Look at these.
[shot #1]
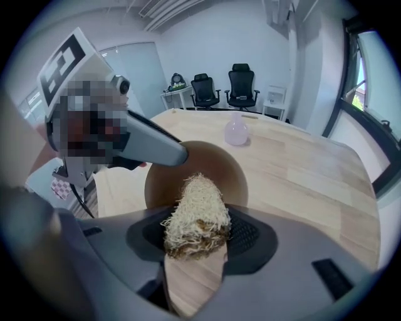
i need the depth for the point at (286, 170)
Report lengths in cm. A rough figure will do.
It's roughly 19 cm from the lens.
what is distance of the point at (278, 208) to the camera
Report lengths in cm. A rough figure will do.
Its depth is about 14 cm.
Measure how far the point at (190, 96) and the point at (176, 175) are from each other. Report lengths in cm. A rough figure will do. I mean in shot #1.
It comes to 283 cm.
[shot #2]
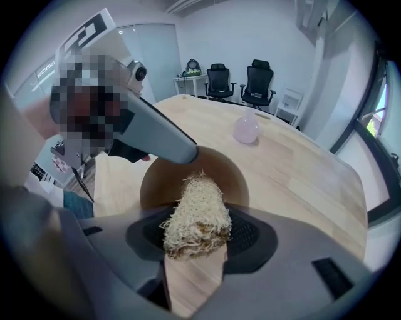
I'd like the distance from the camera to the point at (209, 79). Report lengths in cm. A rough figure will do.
181 cm or so.
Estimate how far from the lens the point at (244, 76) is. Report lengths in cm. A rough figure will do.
About 157 cm from the camera.
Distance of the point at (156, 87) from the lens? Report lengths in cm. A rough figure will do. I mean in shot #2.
I'd estimate 205 cm.
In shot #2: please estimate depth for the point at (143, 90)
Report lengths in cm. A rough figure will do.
185 cm or so.
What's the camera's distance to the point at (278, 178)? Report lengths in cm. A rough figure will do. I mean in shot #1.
Roughly 19 cm.
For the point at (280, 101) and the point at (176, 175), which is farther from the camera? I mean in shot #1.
It's the point at (280, 101).
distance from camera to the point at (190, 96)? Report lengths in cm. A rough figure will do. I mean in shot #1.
Approximately 234 cm.
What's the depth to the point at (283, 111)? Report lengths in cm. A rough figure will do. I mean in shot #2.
The depth is 150 cm.
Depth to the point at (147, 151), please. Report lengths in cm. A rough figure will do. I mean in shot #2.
About 7 cm from the camera.
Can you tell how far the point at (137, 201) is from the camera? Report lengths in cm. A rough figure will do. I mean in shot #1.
The point at (137, 201) sits about 21 cm away.
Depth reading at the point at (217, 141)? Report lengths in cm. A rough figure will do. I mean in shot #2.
29 cm.
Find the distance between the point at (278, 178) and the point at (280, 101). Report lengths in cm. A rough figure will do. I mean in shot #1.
That's roughly 220 cm.
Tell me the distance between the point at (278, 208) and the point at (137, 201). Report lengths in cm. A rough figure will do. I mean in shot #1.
Straight line: 32 cm.
